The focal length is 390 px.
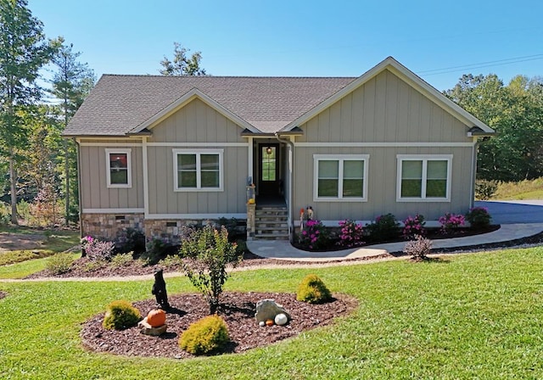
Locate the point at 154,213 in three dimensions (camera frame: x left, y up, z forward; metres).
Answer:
(4.01, -0.80, 13.45)

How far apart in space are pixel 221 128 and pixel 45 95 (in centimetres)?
1938

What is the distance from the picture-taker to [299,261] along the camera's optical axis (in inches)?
416

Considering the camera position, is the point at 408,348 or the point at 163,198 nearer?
the point at 408,348

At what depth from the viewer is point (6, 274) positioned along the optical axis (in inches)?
489

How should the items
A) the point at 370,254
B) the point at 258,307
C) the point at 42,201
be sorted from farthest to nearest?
the point at 42,201 > the point at 370,254 > the point at 258,307

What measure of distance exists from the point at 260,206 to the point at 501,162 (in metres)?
28.4

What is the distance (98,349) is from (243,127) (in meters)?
9.28

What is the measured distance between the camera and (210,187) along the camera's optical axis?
44.4 ft

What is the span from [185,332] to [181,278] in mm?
4451

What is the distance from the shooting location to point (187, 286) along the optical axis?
8.41 metres

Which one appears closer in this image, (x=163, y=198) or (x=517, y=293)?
(x=517, y=293)

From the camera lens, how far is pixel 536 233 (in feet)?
37.4

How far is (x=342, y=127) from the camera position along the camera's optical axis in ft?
40.7

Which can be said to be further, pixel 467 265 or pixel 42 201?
pixel 42 201

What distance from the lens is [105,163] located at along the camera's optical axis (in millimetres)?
13961

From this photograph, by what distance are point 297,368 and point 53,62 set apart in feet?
103

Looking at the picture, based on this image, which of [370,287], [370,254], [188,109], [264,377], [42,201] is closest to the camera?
[264,377]

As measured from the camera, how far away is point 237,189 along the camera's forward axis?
44.8 ft

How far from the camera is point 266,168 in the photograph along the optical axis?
56.6 ft

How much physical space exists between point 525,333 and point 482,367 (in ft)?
3.76

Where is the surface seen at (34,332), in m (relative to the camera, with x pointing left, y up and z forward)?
(3.59, -2.16, 5.92)

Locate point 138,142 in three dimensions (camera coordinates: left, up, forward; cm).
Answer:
(473, 168, 1395)
